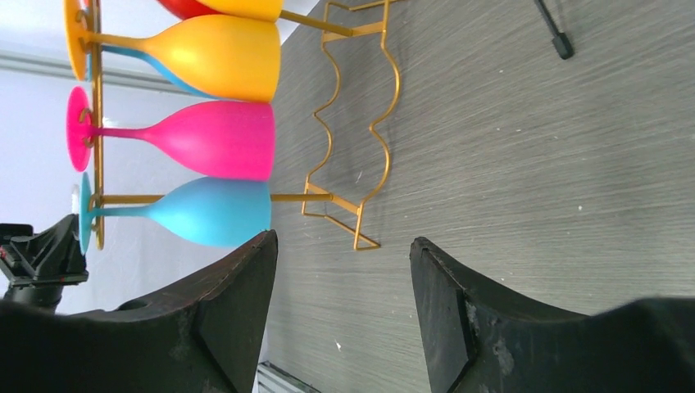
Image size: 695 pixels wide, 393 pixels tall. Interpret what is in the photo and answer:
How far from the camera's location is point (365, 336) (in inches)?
21.50

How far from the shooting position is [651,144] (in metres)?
0.260

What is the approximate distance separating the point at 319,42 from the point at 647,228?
55.1 cm

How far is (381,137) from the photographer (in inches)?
19.82

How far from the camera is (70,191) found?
742mm

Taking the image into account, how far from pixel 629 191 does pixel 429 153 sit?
0.208 metres

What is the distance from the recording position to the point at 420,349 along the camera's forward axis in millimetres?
453

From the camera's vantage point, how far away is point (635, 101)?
0.876ft

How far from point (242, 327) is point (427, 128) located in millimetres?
379

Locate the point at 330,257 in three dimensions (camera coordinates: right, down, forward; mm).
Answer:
(-33, 105, 622)

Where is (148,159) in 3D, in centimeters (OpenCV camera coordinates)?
(-47.9, -9.1, 83.9)

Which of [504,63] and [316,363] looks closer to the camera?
[504,63]

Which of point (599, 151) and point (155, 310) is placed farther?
point (599, 151)

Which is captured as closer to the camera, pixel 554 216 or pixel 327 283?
pixel 554 216

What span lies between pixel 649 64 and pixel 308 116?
510 millimetres

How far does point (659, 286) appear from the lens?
0.848 ft

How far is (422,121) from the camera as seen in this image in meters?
0.442

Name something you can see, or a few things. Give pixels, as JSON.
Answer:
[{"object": "gold wire wine glass rack", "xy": [302, 197]}]
